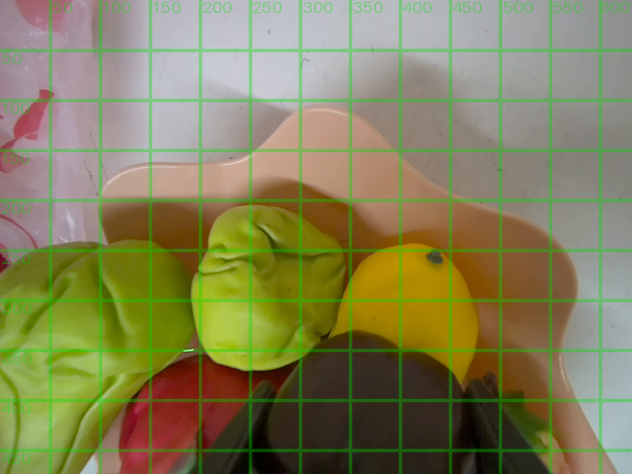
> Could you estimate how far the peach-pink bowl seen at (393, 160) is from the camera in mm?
approximately 123 mm
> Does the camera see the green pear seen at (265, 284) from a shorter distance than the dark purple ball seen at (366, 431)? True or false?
false
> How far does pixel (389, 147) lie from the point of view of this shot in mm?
approximately 122 mm
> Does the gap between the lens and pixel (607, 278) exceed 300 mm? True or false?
false
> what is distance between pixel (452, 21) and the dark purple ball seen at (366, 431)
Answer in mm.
approximately 189 mm
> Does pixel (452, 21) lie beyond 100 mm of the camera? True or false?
true
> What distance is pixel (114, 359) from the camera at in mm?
approximately 121 mm
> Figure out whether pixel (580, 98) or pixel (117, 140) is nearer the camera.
pixel (580, 98)
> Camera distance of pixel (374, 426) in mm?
approximately 72 mm
